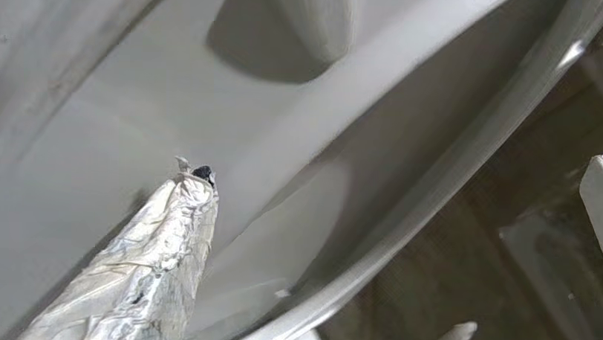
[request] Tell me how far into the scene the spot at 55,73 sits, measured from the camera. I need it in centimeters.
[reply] 9.8 cm
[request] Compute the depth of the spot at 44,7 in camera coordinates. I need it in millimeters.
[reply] 92 mm
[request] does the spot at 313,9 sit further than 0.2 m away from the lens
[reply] no
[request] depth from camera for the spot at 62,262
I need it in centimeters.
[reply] 14.8 cm
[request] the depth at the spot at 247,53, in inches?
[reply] 4.8 in
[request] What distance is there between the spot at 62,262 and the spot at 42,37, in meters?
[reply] 0.078 m
